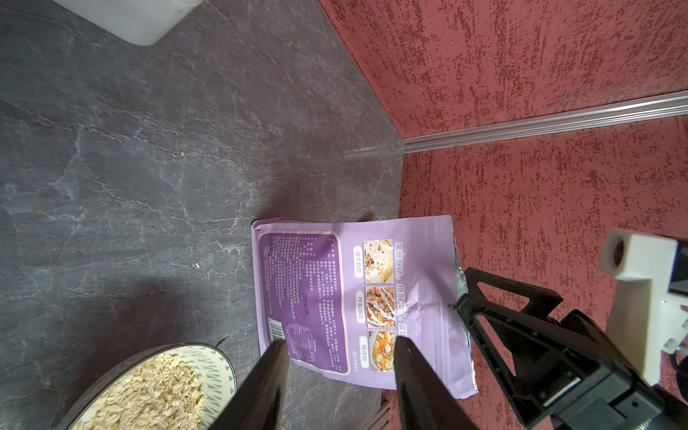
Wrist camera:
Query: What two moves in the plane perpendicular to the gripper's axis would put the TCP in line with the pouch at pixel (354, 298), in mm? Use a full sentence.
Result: The sideways and vertical offset from the gripper's axis to the pouch at pixel (354, 298) is 13 mm right and 92 mm down.
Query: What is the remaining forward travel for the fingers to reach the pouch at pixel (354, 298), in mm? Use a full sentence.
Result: The forward distance from the fingertips along the approach axis to the pouch at pixel (354, 298) is 118 mm.
